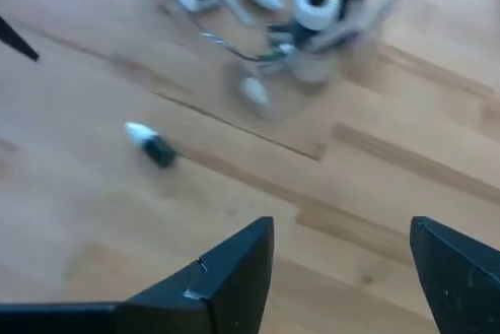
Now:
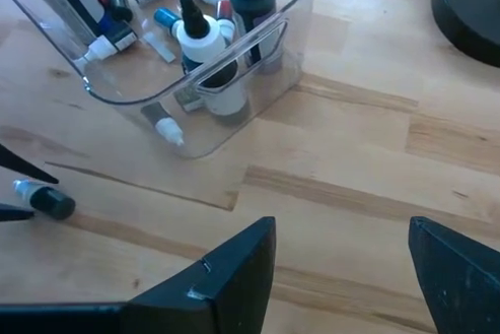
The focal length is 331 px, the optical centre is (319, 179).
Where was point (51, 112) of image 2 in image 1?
[157, 46]
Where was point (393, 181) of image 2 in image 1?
[463, 157]
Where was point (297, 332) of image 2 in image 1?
[370, 275]
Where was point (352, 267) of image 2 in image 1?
hidden
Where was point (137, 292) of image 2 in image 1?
[230, 220]
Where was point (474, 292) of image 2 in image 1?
on the gripper
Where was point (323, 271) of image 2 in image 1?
[395, 226]
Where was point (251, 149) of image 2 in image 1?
[338, 109]
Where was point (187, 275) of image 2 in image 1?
on the gripper
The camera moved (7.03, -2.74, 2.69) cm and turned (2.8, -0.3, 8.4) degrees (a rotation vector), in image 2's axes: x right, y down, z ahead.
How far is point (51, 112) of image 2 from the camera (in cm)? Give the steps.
Match in image 1: (157, 46)
Lens distortion: small
With the camera's turn undone = (157, 46) rotated by (-2.8, 0.3, -8.4) degrees = (146, 89)
Shift in x = 146 − 51 = 95 px
Pixels from centre = 146 − 319 = -173 px
Depth = (focal length × move right − pixels from centre × move ahead) ÷ shift = (331 × 7.03 − (-173) × 2.69) ÷ 95 = (2326.93 − (-465.37)) ÷ 95 = 2792.3 ÷ 95 = 29.4 cm
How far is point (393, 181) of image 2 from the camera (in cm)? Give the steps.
Match in image 1: (463, 157)
Lens distortion: small
With the camera's turn undone = (463, 157) rotated by (-2.8, 0.3, -8.4) degrees = (461, 152)
Shift in x = 461 − 393 = 68 px
Pixels from centre = 461 − 319 = 142 px
Depth = (focal length × move right − pixels from centre × move ahead) ÷ shift = (331 × 7.03 − 142 × 2.69) ÷ 68 = (2326.93 − 381.98) ÷ 68 = 1944.95 ÷ 68 = 28.6 cm
